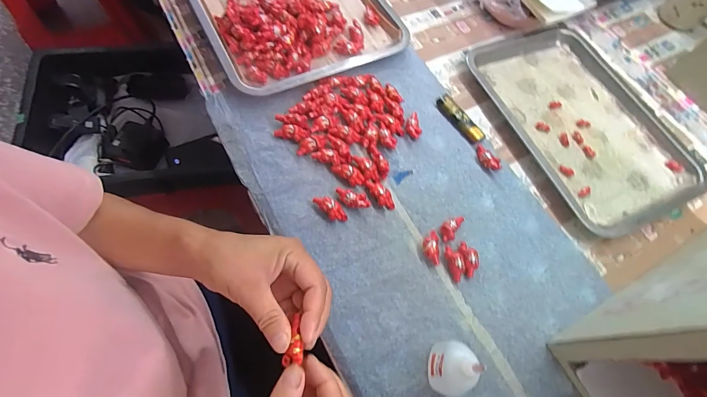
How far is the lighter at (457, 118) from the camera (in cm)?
47.3
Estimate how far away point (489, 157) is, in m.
0.443
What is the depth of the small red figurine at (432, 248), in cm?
39.1
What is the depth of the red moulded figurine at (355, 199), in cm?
40.5
